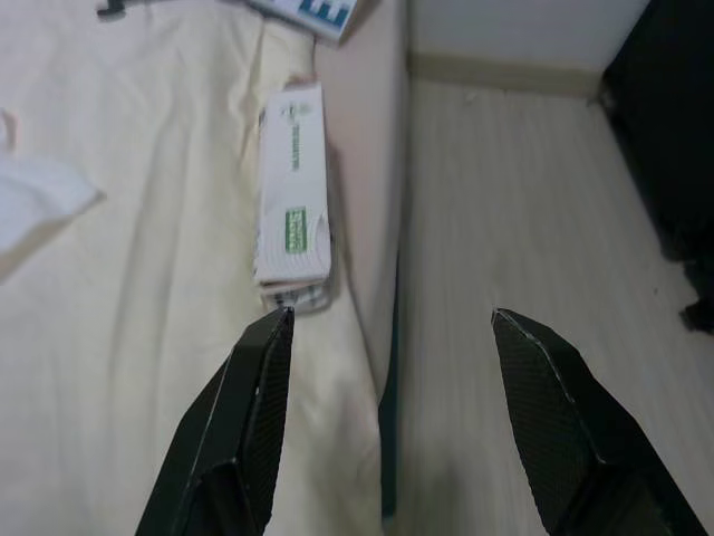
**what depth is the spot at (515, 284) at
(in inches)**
28.5 in

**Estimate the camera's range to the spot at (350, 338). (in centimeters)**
19.7 cm

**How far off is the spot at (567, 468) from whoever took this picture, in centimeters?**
7.6 cm

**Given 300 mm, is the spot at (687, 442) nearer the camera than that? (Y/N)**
N

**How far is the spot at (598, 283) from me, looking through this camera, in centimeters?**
73.9 cm

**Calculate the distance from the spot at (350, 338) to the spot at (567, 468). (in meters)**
0.127 m

